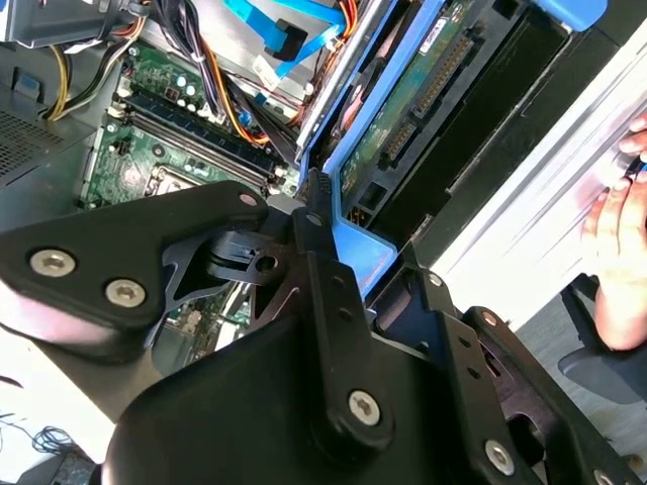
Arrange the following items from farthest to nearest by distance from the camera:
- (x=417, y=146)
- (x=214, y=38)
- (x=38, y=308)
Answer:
(x=214, y=38)
(x=417, y=146)
(x=38, y=308)

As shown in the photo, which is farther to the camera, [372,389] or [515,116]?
[515,116]

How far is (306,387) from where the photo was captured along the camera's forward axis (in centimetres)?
7.2

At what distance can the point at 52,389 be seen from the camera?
0.213 ft

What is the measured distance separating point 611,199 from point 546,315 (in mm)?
1491

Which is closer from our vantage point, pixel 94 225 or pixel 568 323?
pixel 94 225

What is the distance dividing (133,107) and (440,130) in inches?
11.23

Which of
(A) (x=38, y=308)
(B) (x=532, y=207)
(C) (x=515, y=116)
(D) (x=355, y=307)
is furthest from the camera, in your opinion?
(B) (x=532, y=207)

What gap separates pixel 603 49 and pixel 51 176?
0.376 metres

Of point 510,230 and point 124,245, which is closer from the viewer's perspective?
point 124,245

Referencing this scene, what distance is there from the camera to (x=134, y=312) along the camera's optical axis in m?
0.066

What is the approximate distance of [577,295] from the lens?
2.918 feet

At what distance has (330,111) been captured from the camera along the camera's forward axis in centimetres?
20.9

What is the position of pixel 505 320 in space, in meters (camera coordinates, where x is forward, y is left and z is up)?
(0.500, -0.230, -0.102)

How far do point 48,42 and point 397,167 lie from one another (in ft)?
0.669

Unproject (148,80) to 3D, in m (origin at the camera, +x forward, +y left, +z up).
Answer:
(0.336, 0.147, 0.134)

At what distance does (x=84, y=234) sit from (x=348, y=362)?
2.16 inches

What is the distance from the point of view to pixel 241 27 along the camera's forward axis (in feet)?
1.083

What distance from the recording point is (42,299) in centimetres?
6.1

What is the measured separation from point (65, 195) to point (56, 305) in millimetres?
369

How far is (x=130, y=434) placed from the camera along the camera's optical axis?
0.175 ft

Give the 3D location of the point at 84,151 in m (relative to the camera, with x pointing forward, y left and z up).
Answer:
(0.364, 0.218, 0.081)

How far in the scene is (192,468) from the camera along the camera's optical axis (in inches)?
2.07
